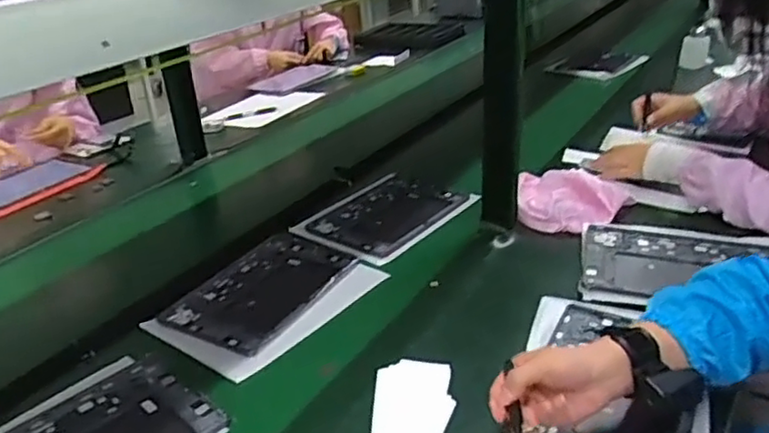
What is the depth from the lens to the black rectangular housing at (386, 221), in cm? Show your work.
Edges: (304, 229), (468, 196)
Real span across the view ≈ 28.4 cm
Span in the image = √((468 - 304)² + (229 - 196)²) = 167 px
Focal length ≈ 660 px
Distance = focal length · real span / span in the image = 660 · 28.4 / 167 = 112.2 cm
